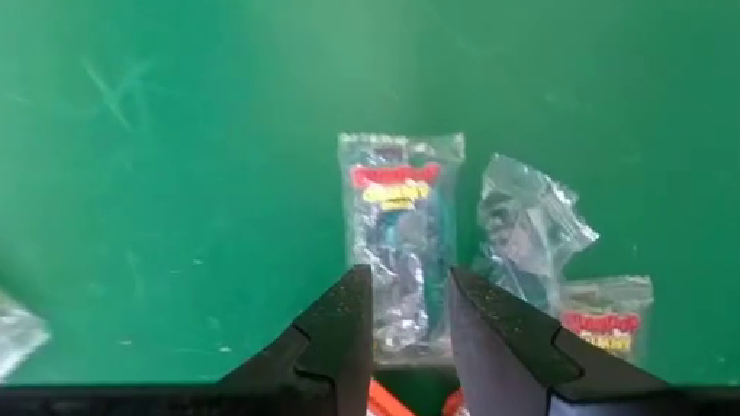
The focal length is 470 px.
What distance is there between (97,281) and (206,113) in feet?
0.20

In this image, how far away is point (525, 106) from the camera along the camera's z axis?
15.1 cm

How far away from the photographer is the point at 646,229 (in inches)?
6.07

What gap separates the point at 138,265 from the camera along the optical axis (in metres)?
0.14

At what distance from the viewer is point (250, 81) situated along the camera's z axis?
5.75 inches

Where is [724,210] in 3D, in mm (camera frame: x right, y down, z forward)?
(119, 1, 156)

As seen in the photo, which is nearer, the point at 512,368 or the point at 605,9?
the point at 512,368

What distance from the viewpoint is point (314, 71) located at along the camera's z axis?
0.15m

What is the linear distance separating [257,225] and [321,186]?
23 millimetres

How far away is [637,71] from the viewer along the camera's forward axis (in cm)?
15.4

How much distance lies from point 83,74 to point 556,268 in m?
0.15

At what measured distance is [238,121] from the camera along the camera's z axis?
0.15m

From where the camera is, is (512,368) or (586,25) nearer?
(512,368)

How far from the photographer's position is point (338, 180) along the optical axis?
0.15 m

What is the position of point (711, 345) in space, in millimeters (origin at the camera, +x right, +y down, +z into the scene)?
(114, 46, 156)

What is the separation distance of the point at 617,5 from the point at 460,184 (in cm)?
8.0

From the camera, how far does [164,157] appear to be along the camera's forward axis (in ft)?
0.47

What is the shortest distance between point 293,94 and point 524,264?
0.287ft

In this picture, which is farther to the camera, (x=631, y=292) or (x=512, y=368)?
(x=631, y=292)

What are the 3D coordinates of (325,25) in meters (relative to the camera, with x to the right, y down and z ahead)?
(-0.014, -0.058, 0.148)

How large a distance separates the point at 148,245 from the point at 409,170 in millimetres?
84
